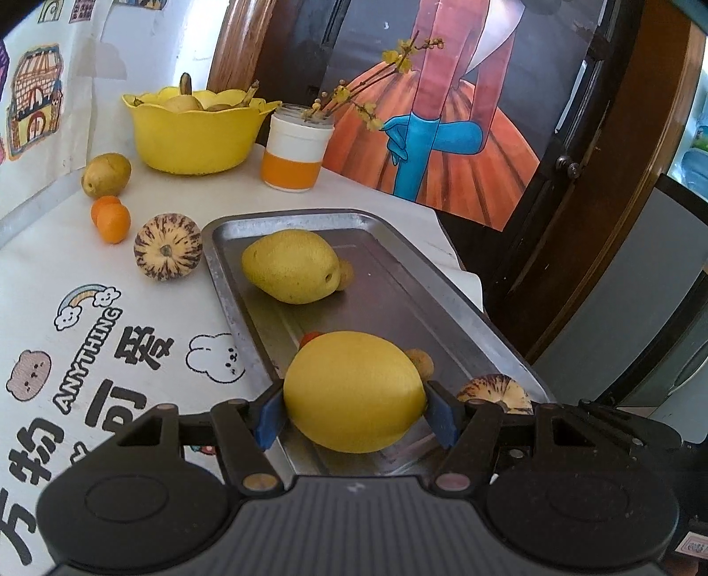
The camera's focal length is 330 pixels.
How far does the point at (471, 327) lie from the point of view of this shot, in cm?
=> 27.1
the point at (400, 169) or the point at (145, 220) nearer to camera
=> point at (145, 220)
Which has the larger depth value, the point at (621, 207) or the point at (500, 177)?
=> point at (500, 177)
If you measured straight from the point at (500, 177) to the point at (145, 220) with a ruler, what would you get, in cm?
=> 79.8
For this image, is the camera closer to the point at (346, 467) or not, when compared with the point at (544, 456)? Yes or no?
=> no
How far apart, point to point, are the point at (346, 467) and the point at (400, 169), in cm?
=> 72.0
